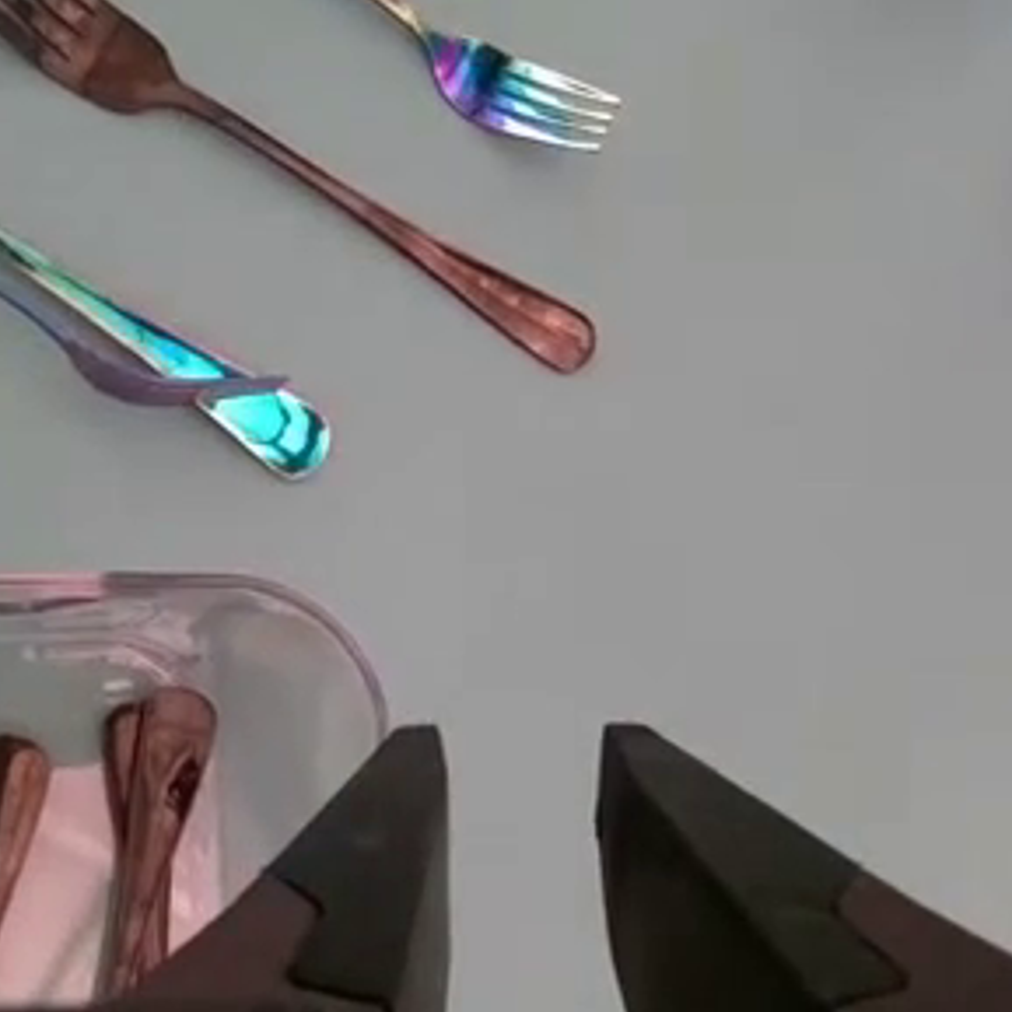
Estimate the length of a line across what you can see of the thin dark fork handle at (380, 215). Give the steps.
Real size ≈ 13.7 cm
Edges: (184, 85), (589, 355)
Size in pixels = √((589 - 184)² + (355 - 85)²) = 487 px
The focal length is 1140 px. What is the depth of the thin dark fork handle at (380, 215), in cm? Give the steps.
Distance from the camera = focal length × real size / size in pixels = 1140 × 13.7 / 487 = 32.1 cm
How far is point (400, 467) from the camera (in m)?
0.323
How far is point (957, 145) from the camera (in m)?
0.402
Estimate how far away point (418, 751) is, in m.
0.100
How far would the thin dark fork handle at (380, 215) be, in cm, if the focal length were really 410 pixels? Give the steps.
Distance from the camera = focal length × real size / size in pixels = 410 × 13.7 / 487 = 11.5 cm
